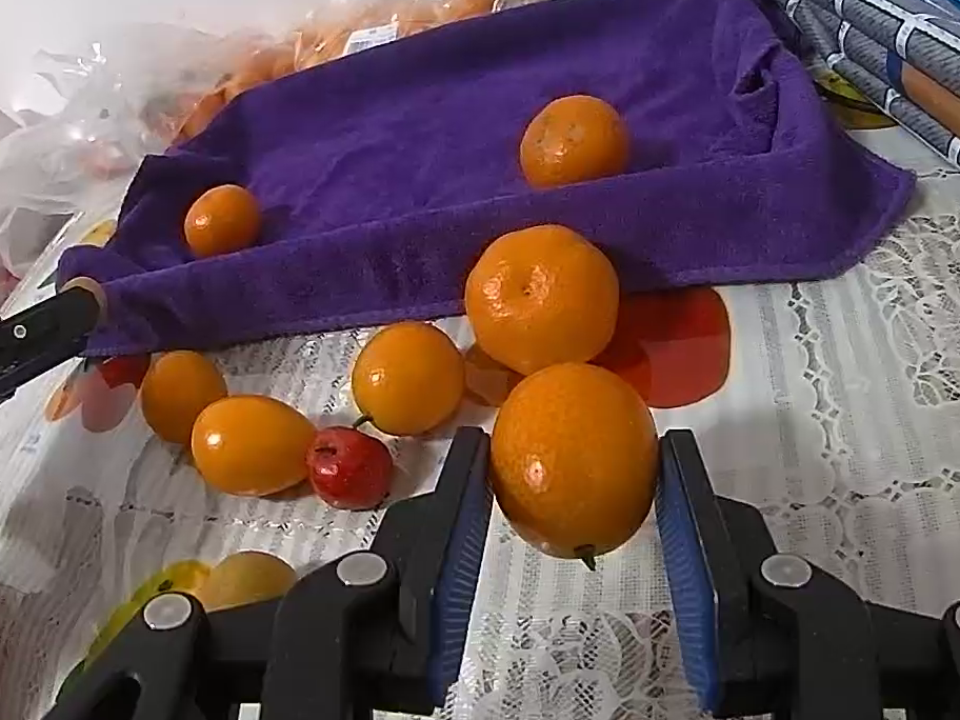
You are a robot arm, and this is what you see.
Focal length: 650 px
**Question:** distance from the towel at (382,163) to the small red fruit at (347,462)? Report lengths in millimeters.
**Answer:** 195mm

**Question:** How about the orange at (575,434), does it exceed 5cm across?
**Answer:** nope

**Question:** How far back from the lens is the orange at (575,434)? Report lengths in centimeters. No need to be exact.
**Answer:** 11cm

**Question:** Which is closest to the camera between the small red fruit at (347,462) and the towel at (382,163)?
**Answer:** the small red fruit

